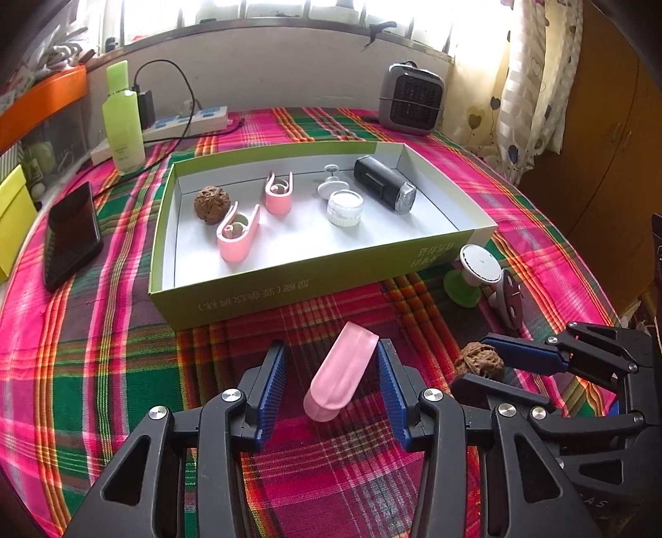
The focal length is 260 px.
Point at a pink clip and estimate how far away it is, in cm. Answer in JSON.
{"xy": [334, 383], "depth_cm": 9.8}
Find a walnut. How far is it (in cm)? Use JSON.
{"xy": [212, 200], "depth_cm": 16.2}
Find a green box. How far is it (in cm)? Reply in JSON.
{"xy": [279, 277], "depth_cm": 12.1}
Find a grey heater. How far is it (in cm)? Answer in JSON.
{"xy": [412, 92], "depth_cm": 33.3}
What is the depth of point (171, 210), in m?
0.156
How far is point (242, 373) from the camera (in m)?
0.116
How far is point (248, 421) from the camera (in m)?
0.069
